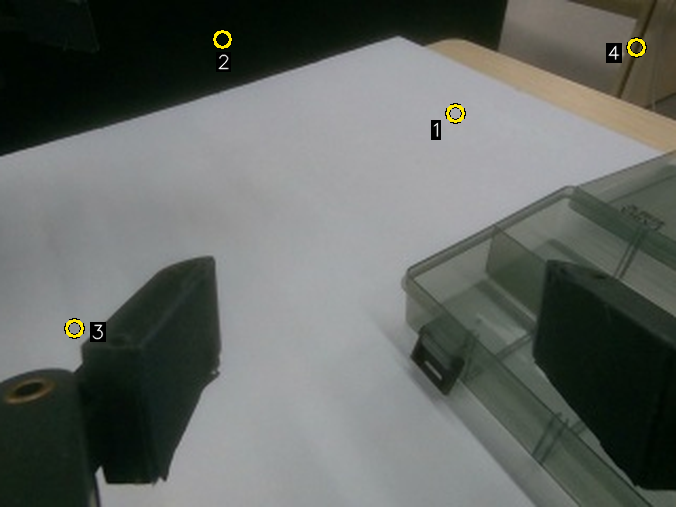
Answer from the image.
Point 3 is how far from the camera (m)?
Around 0.275 m

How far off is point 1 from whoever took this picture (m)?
Around 0.436 m

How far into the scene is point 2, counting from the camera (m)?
Around 0.727 m

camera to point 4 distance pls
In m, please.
Around 1.388 m

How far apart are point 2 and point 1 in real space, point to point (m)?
Around 0.463 m

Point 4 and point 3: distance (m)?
Around 1.681 m

